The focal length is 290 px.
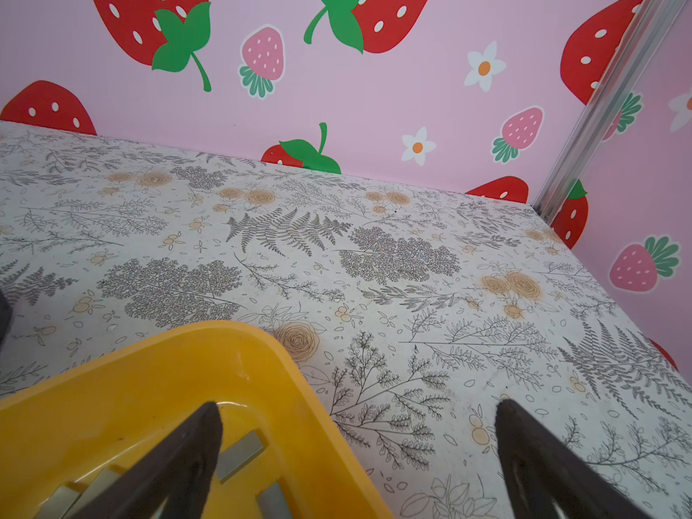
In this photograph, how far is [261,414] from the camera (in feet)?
0.649

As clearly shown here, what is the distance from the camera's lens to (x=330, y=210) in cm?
42.0

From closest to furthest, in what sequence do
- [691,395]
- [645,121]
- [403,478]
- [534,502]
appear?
[534,502] → [403,478] → [691,395] → [645,121]

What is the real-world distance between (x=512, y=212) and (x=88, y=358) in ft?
1.886

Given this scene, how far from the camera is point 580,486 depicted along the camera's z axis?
60mm

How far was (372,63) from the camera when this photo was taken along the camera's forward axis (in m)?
0.451

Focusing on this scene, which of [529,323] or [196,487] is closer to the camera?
[196,487]

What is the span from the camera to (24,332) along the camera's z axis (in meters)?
0.232

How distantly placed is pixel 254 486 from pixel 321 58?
502mm

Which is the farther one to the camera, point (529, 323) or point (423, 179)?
point (423, 179)

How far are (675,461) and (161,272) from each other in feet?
1.501

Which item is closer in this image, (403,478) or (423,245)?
(403,478)

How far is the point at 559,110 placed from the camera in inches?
18.55

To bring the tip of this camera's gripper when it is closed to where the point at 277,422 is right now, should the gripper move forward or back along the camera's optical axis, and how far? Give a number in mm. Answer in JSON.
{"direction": "forward", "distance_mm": 92}

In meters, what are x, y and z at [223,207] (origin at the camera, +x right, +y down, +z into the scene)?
(-0.160, -0.065, 0.390)

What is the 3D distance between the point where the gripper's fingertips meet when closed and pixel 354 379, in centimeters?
14.4

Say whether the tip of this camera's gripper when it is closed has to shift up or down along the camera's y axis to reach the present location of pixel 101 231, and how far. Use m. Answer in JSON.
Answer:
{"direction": "up", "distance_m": 0.077}

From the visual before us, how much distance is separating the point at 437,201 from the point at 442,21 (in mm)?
249

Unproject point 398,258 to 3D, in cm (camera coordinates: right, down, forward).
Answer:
(6.6, -0.1, 35.5)

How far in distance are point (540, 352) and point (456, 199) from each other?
0.961ft

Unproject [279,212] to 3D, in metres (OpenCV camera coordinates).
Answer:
(-0.090, -0.061, 0.400)

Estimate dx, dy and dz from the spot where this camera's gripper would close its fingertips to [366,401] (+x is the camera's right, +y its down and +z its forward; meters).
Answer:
(0.013, 0.052, 0.126)

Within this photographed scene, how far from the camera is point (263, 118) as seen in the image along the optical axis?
1.664 feet

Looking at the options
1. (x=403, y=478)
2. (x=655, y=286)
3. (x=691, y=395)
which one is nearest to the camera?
(x=403, y=478)

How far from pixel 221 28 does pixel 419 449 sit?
55.9 cm

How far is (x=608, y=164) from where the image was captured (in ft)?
1.460

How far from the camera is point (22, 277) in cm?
27.0
